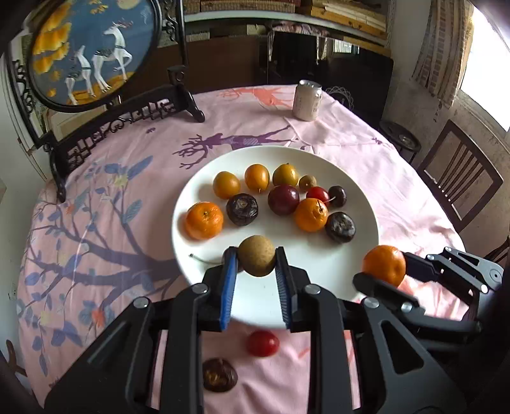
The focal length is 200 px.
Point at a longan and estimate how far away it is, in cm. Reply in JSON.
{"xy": [257, 260], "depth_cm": 11.0}
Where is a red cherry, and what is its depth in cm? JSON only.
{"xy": [263, 343], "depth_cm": 14.5}
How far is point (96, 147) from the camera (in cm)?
35.7
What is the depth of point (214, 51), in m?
0.803
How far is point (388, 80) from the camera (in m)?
0.980
